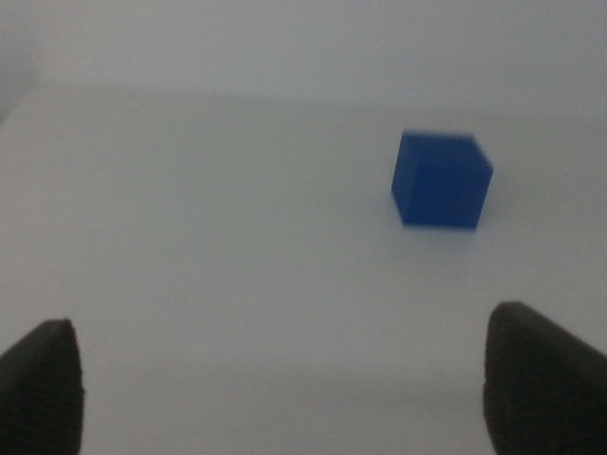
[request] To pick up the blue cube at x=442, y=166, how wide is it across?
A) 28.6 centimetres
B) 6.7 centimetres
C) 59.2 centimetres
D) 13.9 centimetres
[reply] B)
